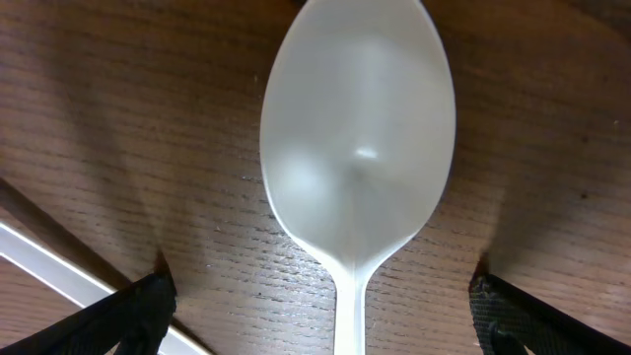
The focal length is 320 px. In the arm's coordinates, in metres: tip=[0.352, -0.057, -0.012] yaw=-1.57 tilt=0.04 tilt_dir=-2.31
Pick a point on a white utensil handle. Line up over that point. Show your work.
White utensil handle: pixel (351, 289)
Spot straight below the gripper: (314, 291)
Gap right in the picture ~ 0.009 m
Gap up in the picture ~ 0.009 m
Picture right, in the arm's axes = (cos(yaw), sin(yaw)) = (cos(-1.57), sin(-1.57)) = (0.001, -1.000)
Picture up, in the arm's axes = (-sin(yaw), cos(yaw)) = (1.000, 0.001)
Move = gap right * picture right + gap up * picture up = 0.009 * (0.001, -1.000) + 0.009 * (1.000, 0.001) = (0.009, -0.009) m
Target = tip + move = (0.352, -0.057) + (0.009, -0.009) = (0.361, -0.066) m
Length of the move = sqrt(0.009**2 + (-0.009)**2) = 0.013 m
Lined up before moving (within 0.02 m)? 0.013 < 0.02, so yes
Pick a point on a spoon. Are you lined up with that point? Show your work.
Spoon: pixel (358, 121)
Spot straight below the gripper: (314, 291)
Gap right in the picture ~ 0.008 m
Gap up in the picture ~ 0.054 m
Picture right, in the arm's axes = (cos(yaw), sin(yaw)) = (cos(-1.57), sin(-1.57)) = (0.001, -1.000)
Picture up, in the arm's axes = (-sin(yaw), cos(yaw)) = (1.000, 0.001)
Move = gap right * picture right + gap up * picture up = 0.008 * (0.001, -1.000) + 0.054 * (1.000, 0.001) = (0.054, -0.008) m
Target = tip + move = (0.352, -0.057) + (0.054, -0.008) = (0.406, -0.065) m
Length of the move = sqrt(0.054**2 + (-0.008)**2) = 0.055 m
Lined up (within 0.02 m)? 0.055 >= 0.02, so no
